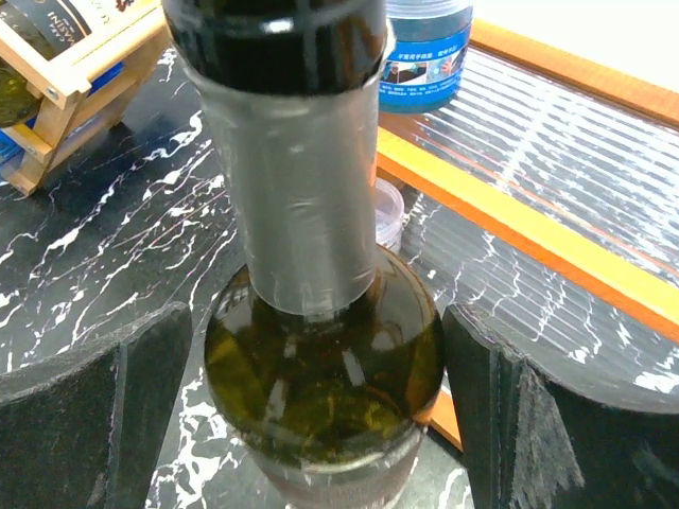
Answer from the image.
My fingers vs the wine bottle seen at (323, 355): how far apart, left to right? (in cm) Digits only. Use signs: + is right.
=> 0.3
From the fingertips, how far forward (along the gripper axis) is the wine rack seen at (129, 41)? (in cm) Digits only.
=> 22.6
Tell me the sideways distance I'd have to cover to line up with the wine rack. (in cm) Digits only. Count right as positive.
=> -13.0
